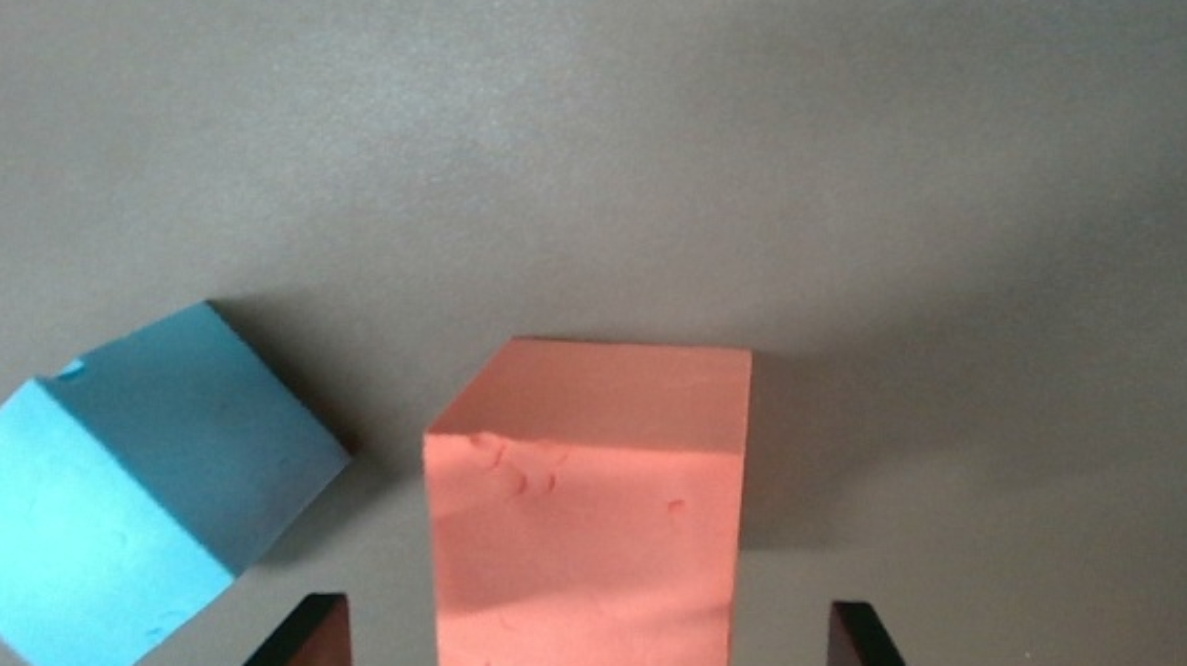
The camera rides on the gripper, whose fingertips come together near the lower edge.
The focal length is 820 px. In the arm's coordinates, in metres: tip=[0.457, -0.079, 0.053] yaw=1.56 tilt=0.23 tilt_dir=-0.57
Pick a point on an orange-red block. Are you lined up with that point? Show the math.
Orange-red block: pixel (591, 526)
Where the gripper would land: (591, 638)
Error right in the image ≈ 0.002 m
Error up in the image ≈ 0.026 m
Image right, in the arm's axes = (cos(yaw), sin(yaw)) = (cos(1.56), sin(1.56)) = (0.011, 1.000)
Image up, in the arm's axes = (-sin(yaw), cos(yaw)) = (-1.000, 0.011)
Move = error right × image right + error up × image up = 0.002 × (0.011, 1.000) + 0.026 × (-1.000, 0.011) = (-0.026, 0.002) m
New position = tip + move = (0.457, -0.079) + (-0.026, 0.002) = (0.431, -0.077) m
Distance to move = √((-0.026)² + 0.002²) = 0.026 m
Lined up (within 0.02 m)? 0.026 ≥ 0.02, so no
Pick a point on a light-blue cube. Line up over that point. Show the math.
Light-blue cube: pixel (131, 501)
Where the gripper would land: (591, 638)
Error right in the image ≈ -0.097 m
Error up in the image ≈ 0.027 m
Image right, in the arm's axes = (cos(yaw), sin(yaw)) = (cos(1.56), sin(1.56)) = (0.011, 1.000)
Image up, in the arm's axes = (-sin(yaw), cos(yaw)) = (-1.000, 0.011)
Move = error right × image right + error up × image up = -0.097 × (0.011, 1.000) + 0.027 × (-1.000, 0.011) = (-0.028, -0.097) m
New position = tip + move = (0.457, -0.079) + (-0.028, -0.097) = (0.429, -0.176) m
Distance to move = √((-0.028)² + (-0.097)²) = 0.101 m
Lined up before moving (within 0.02 m)? 0.101 ≥ 0.02, so no
